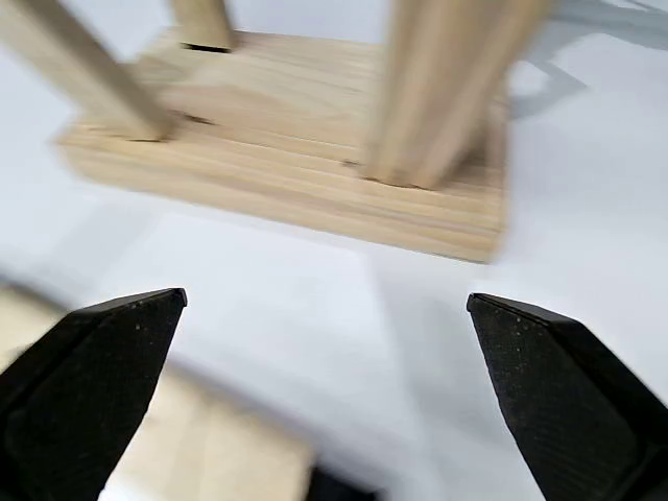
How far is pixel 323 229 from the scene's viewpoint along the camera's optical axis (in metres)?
0.166

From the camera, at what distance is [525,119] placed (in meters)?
0.207

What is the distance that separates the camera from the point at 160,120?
161 mm

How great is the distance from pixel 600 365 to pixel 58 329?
0.101 metres

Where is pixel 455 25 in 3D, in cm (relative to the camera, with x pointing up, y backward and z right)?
(6.6, -8.4, 3.2)

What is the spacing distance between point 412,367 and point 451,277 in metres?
0.049

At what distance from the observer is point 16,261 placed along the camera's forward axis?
6.44 inches

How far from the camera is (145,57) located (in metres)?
0.211

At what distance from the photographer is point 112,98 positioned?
138 mm

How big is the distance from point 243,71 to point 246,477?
0.702 feet

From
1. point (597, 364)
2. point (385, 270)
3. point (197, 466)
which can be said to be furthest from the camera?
point (385, 270)

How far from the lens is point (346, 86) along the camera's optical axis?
0.185 metres

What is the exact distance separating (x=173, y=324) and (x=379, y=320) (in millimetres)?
84

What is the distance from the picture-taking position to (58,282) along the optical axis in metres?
0.157

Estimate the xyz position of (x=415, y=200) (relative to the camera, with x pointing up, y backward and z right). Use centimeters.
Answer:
(3.2, -14.1, 3.6)

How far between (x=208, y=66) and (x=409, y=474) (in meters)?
0.245

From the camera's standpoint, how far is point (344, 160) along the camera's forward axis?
0.509 ft

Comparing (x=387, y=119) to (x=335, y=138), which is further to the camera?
(x=335, y=138)

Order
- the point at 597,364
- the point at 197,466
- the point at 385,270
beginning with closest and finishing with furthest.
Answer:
the point at 597,364, the point at 197,466, the point at 385,270

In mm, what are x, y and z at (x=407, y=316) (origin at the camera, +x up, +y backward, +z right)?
(-20, -143, 33)

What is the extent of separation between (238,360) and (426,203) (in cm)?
10.7

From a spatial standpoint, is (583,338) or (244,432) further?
(244,432)
